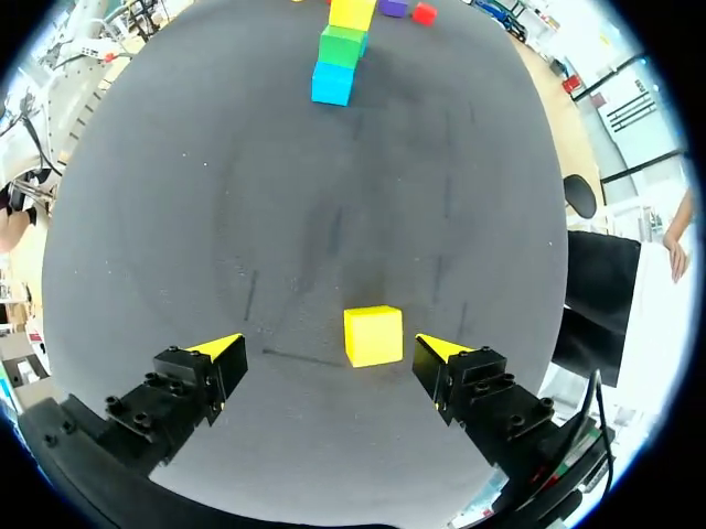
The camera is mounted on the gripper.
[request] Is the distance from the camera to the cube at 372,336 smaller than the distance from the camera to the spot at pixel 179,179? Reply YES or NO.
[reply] YES
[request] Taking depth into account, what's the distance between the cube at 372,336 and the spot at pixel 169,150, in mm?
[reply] Somewhere around 217 millimeters.
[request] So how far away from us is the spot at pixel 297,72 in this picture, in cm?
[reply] The spot at pixel 297,72 sits about 16.4 centimeters away.
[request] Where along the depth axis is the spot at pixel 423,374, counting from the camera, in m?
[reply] It's roughly 0.091 meters from the lens.
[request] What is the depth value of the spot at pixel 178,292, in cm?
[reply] Its depth is about 14.1 centimeters.
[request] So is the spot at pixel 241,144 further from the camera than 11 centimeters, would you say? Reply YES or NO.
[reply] YES
